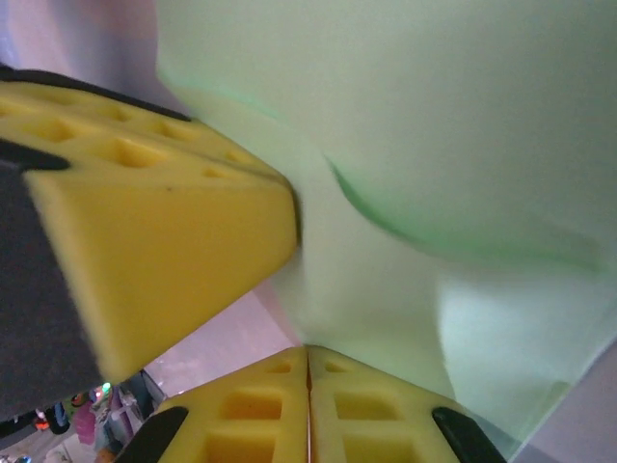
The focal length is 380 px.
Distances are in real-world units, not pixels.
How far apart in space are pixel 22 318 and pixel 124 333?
14 mm

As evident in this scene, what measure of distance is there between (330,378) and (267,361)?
1.5 cm

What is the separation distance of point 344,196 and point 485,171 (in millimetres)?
24

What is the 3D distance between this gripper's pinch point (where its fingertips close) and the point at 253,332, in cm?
2.6

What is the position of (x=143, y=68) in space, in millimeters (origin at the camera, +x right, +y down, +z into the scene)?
(-44, -44, 102)

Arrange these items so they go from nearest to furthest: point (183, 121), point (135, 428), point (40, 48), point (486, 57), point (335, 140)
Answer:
point (486, 57) → point (335, 140) → point (183, 121) → point (40, 48) → point (135, 428)

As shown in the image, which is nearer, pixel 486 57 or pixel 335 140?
pixel 486 57

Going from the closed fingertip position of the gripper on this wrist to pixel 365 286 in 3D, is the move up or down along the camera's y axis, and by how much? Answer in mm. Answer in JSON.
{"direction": "up", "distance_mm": 23}

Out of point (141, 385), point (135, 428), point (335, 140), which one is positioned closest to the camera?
point (335, 140)

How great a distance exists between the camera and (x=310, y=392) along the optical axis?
7.2 centimetres

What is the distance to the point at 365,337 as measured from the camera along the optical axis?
7.5 centimetres

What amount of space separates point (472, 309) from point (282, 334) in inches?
2.22

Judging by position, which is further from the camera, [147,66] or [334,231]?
[147,66]

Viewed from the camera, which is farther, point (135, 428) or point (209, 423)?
point (135, 428)

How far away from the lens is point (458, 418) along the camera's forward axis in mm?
61

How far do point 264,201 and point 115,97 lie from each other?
5.0cm

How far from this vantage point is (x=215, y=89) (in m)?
0.082

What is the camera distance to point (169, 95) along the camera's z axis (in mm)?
97

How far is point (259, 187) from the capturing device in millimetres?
66

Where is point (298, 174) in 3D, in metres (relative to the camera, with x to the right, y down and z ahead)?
(-0.002, -0.011, 0.072)

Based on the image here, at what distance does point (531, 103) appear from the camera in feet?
0.132

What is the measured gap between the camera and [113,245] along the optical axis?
0.052 metres

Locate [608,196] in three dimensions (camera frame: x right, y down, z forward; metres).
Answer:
(0.031, -0.004, 0.038)

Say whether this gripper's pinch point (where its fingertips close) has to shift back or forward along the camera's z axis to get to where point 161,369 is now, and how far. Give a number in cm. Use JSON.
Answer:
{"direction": "forward", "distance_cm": 13.3}

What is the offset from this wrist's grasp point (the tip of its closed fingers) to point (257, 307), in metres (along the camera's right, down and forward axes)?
(-0.015, -0.013, 0.011)

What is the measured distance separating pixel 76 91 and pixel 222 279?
5.7 cm

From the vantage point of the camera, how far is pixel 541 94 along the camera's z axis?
0.039 meters
